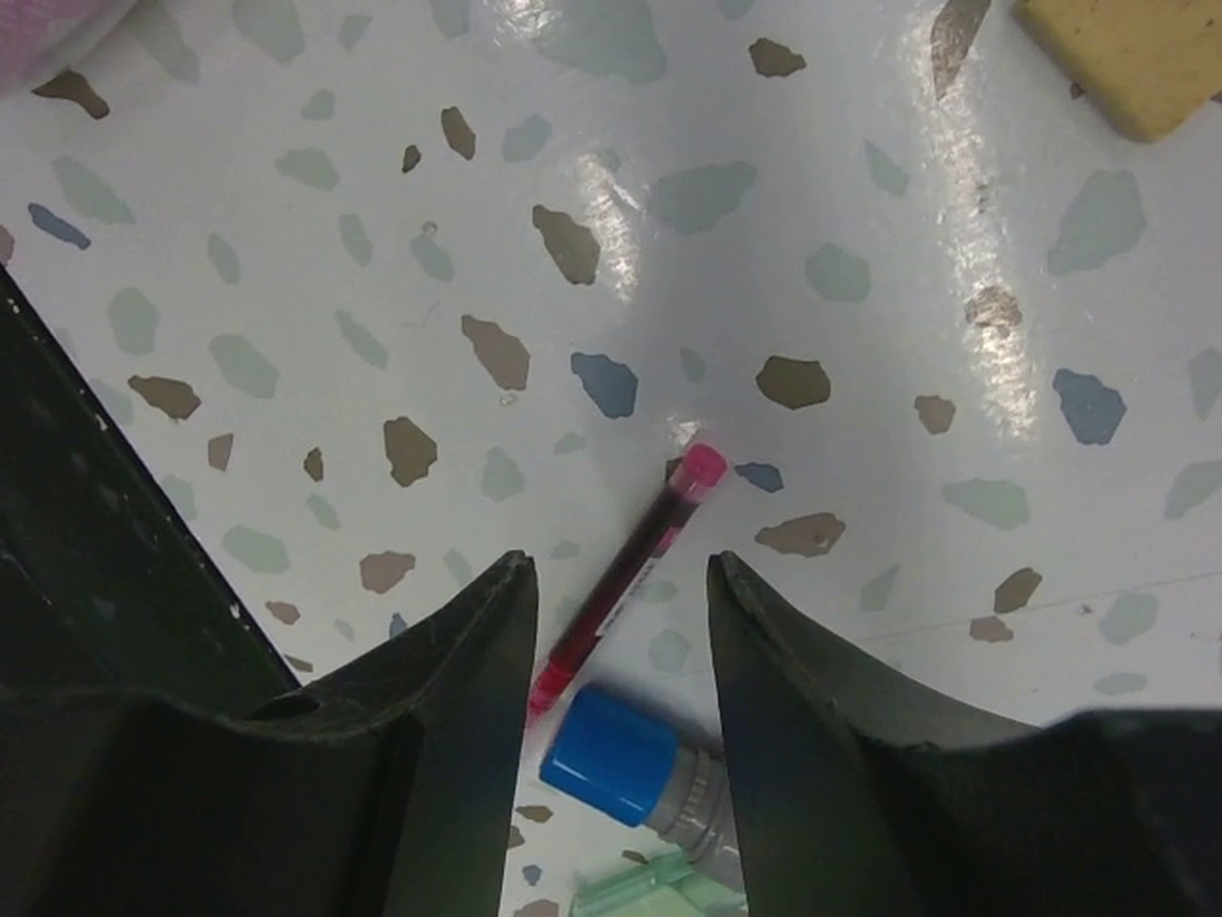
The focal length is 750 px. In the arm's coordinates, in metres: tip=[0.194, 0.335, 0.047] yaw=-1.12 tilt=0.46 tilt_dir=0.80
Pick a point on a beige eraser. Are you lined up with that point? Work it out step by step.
Beige eraser: at (1127, 58)
Spot straight below the gripper: (646, 477)
Offset right in the picture ≈ 0.078 m
Offset up in the picture ≈ 0.089 m
Picture right, in the arm's axes = (cos(yaw), sin(yaw)) = (cos(-1.12), sin(-1.12)) = (0.436, -0.900)
Picture up, in the arm's axes = (-sin(yaw), cos(yaw)) = (0.900, 0.436)
Move = offset right · picture right + offset up · picture up = 0.078 · (0.436, -0.900) + 0.089 · (0.900, 0.436) = (0.114, -0.031) m
Goal = tip + move = (0.194, 0.335) + (0.114, -0.031) = (0.308, 0.304) m
Distance to move = √(0.114² + (-0.031)²) = 0.118 m
Lined up (within 0.02 m)? 0.118 ≥ 0.02, so no
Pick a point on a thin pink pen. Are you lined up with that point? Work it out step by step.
Thin pink pen: at (627, 575)
Spot straight below the gripper: (646, 477)
Offset right in the picture ≈ -0.004 m
Offset up in the picture ≈ -0.025 m
Picture right, in the arm's axes = (cos(yaw), sin(yaw)) = (cos(-1.12), sin(-1.12)) = (0.436, -0.900)
Picture up, in the arm's axes = (-sin(yaw), cos(yaw)) = (0.900, 0.436)
Move = offset right · picture right + offset up · picture up = -0.004 · (0.436, -0.900) + (-0.025) · (0.900, 0.436) = (-0.024, -0.007) m
Goal = tip + move = (0.194, 0.335) + (-0.024, -0.007) = (0.170, 0.328) m
Distance to move = √((-0.024)² + (-0.007)²) = 0.025 m
Lined up (within 0.02 m)? 0.025 ≥ 0.02, so no
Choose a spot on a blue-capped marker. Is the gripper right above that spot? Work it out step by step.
Blue-capped marker: at (631, 759)
Spot straight below the gripper: (646, 477)
Offset right in the picture ≈ 0.000 m
Offset up in the picture ≈ -0.074 m
Picture right, in the arm's axes = (cos(yaw), sin(yaw)) = (cos(-1.12), sin(-1.12)) = (0.436, -0.900)
Picture up, in the arm's axes = (-sin(yaw), cos(yaw)) = (0.900, 0.436)
Move = offset right · picture right + offset up · picture up = 0.000 · (0.436, -0.900) + (-0.074) · (0.900, 0.436) = (-0.067, -0.032) m
Goal = tip + move = (0.194, 0.335) + (-0.067, -0.032) = (0.127, 0.303) m
Distance to move = √((-0.067)² + (-0.032)²) = 0.074 m
Lined up (within 0.02 m)? 0.074 ≥ 0.02, so no
